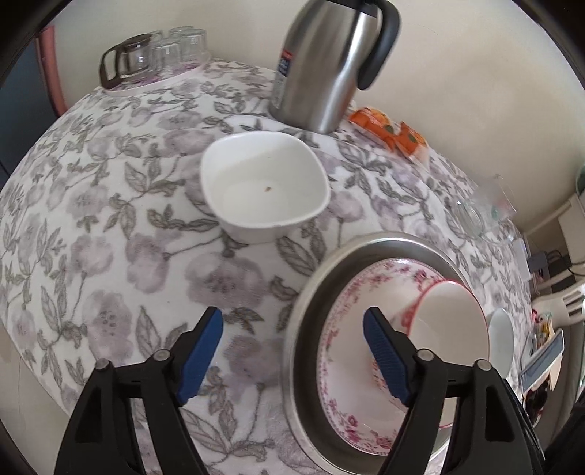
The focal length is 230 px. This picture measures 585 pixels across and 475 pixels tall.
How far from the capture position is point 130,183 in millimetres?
211

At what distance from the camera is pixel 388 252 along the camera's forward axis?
18.8 centimetres

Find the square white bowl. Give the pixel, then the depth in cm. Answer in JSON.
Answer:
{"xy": [262, 190], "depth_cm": 24.6}

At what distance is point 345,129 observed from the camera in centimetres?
34.1

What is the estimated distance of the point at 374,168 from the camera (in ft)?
1.00

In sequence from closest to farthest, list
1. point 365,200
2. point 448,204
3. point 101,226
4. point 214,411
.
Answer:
point 214,411 → point 101,226 → point 365,200 → point 448,204

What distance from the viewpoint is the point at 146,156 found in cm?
22.6

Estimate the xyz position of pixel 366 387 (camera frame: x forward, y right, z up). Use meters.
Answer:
(0.159, 0.064, -0.117)

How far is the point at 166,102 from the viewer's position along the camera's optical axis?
0.928 ft

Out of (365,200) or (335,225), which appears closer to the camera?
(335,225)

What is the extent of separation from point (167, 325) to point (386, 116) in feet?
1.48

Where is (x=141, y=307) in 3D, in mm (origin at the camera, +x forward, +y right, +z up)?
(170, -139, -52)

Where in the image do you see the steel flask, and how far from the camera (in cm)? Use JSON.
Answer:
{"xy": [328, 61], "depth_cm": 20.6}

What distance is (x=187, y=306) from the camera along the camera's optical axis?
183mm

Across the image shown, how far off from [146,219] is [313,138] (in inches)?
9.69

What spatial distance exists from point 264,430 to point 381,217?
0.912ft

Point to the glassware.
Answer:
(161,55)

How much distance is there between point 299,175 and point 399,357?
19.5 centimetres

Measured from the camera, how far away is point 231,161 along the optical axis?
21.3 cm

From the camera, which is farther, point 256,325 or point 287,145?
point 287,145
